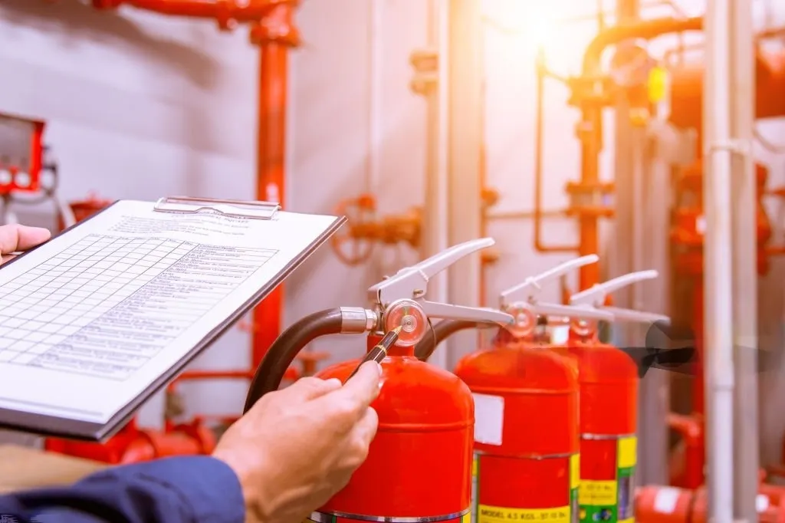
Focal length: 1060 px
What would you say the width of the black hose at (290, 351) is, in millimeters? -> 25 mm
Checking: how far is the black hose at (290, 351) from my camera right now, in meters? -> 1.003 m
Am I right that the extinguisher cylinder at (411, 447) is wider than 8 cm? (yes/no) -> Yes
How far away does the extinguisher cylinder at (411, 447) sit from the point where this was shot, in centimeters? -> 103.6 cm
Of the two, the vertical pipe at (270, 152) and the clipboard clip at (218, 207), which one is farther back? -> The vertical pipe
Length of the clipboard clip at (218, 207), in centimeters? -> 12.9 cm
